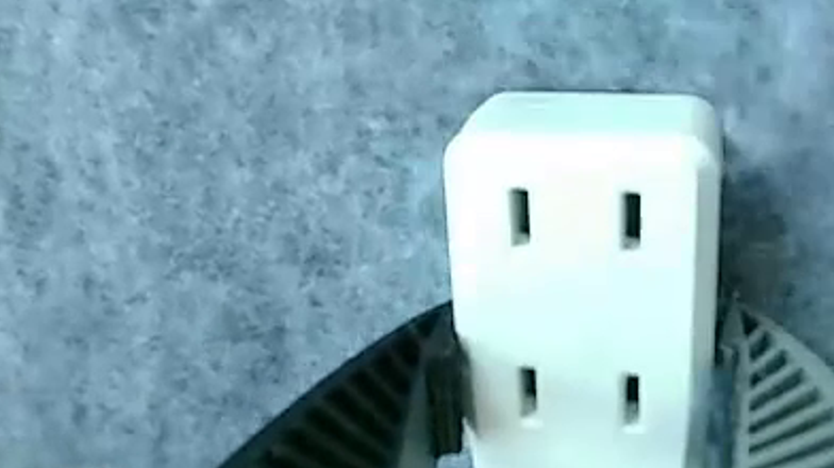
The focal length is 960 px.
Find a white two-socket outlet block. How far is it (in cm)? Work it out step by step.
Pixel: (579, 194)
Opposite edges: (454, 314), (713, 314)
Size in the image = 713 − 454 = 259 px
Physical size ≈ 3.1 cm
Depth = focal length × physical size / size in the image = 960 × 3.1 / 259 = 11.5 cm
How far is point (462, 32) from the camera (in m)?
0.116
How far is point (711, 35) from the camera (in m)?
0.112
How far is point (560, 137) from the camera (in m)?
0.104
